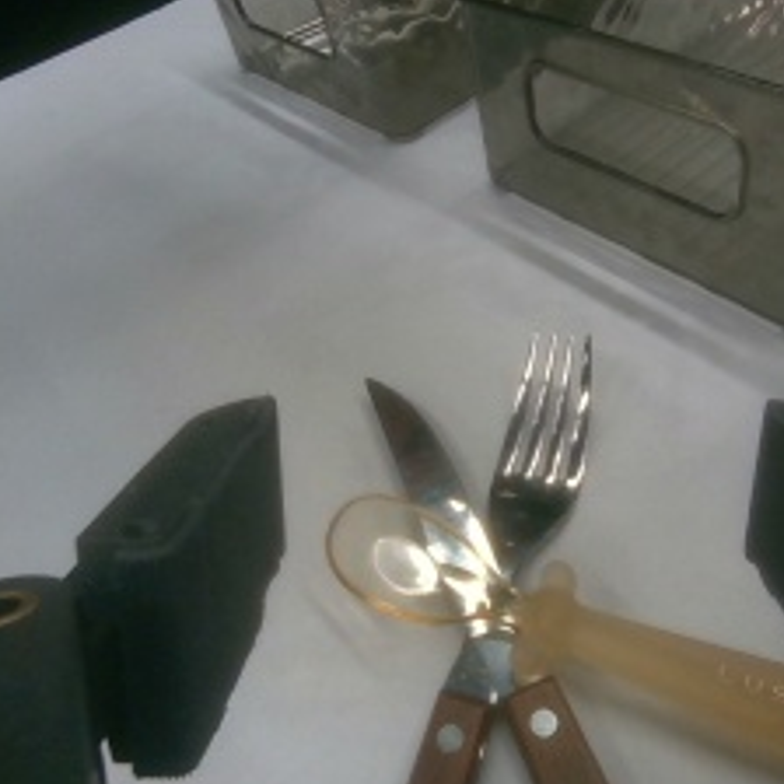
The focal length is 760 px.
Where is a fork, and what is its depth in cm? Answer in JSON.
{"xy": [544, 453], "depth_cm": 21.9}
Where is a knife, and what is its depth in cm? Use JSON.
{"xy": [544, 719], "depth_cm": 16.1}
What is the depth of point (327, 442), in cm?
23.6
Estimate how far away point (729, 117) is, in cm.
19.9
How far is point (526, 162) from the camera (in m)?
0.282
